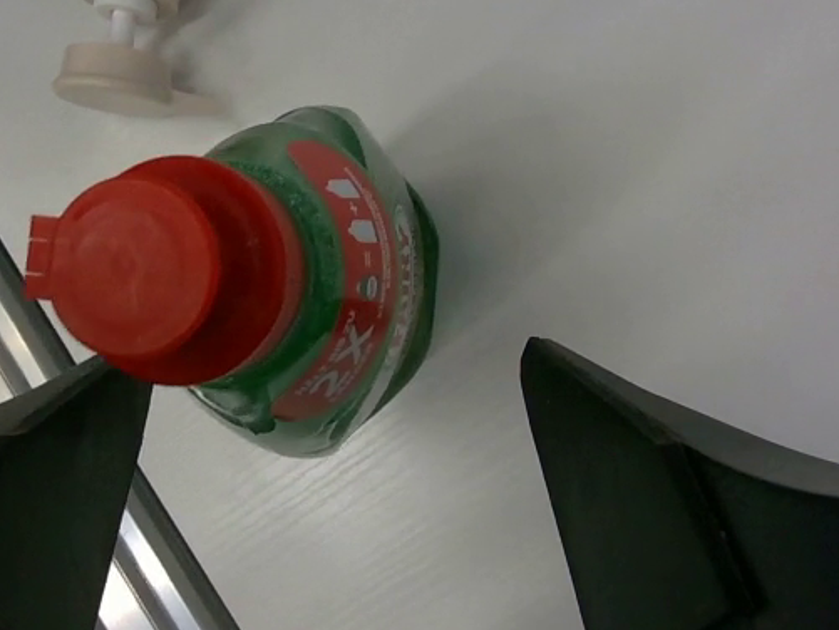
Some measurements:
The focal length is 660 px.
Operator: How far are you from the green bottle at (302,312)? Measure from the fingertips.
Robot: 2.3 inches away.
